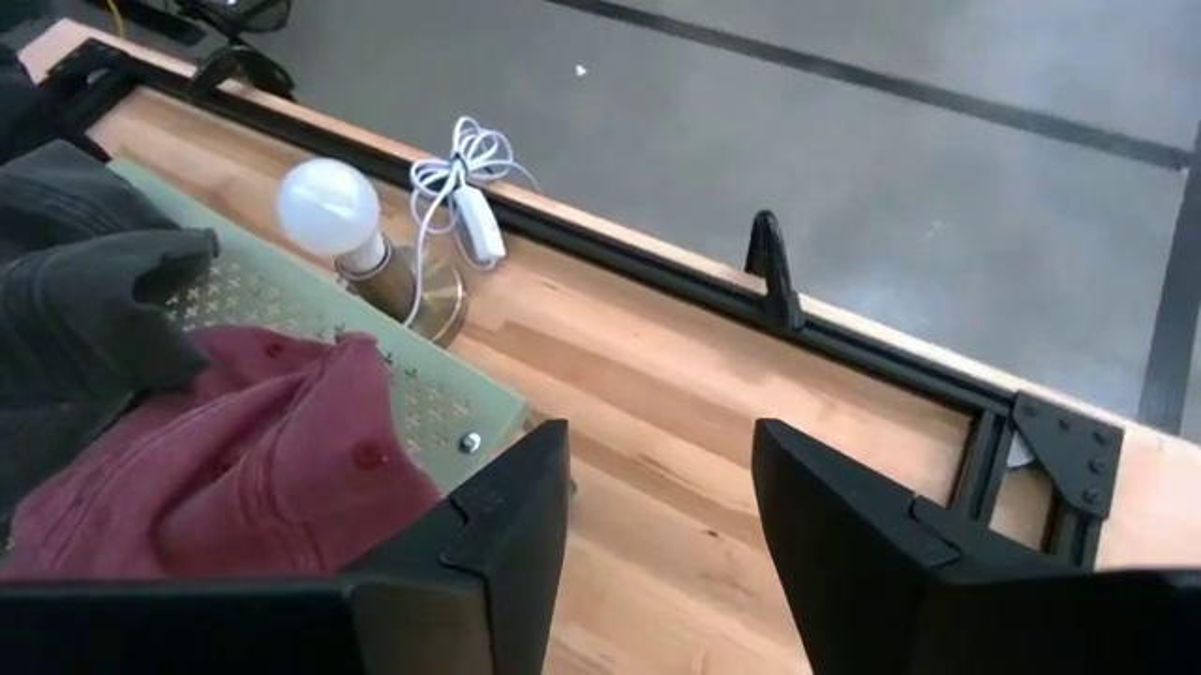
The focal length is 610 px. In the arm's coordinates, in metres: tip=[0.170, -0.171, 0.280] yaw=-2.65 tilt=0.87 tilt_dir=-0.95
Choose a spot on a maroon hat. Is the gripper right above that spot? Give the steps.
Maroon hat: pixel (252, 477)
Going straight down, the gripper lands at: (701, 599)
Error right in the image ≈ -0.132 m
Error up in the image ≈ 0.014 m
Image right, in the arm's axes = (cos(yaw), sin(yaw)) = (cos(-2.65), sin(-2.65)) = (-0.882, -0.472)
Image up, in the arm's axes = (-sin(yaw), cos(yaw)) = (0.472, -0.882)
Move = error right × image right + error up × image up = -0.132 × (-0.882, -0.472) + 0.014 × (0.472, -0.882) = (0.123, 0.050) m
Goal = tip + move = (0.170, -0.171) + (0.123, 0.050) = (0.293, -0.121) m
Distance to move = √(0.123² + 0.050²) = 0.133 m
Lined up (within 0.02 m)? 0.133 ≥ 0.02, so no
